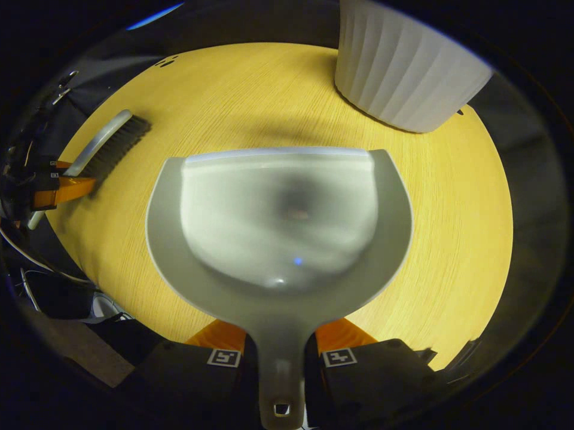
> What's the z-distance of the spot at (323, 243) from the camera in cm? Format: JSON
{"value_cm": 15.3}
> Please tell me the depth of the grey dustpan at (278, 227) as seen from the camera. [cm] Format: JSON
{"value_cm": 15.7}
> depth from camera for the spot at (402, 98)
[cm] Format: JSON
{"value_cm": 15.1}
> Estimate how far from the lens the spot at (347, 298) is. [cm] Format: JSON
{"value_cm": 11.4}
> The spot at (293, 286) — depth in cm? Format: JSON
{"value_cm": 14.0}
> Compute the depth of the spot at (244, 239) in camera coordinates. [cm] Format: JSON
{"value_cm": 15.3}
> I'm wondering how far the grey dustpan at (278, 227) is from the spot at (343, 92). [cm] Format: JSON
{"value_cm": 24.4}
> camera to the spot at (343, 92) distance pls
[cm] Format: JSON
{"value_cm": 22.0}
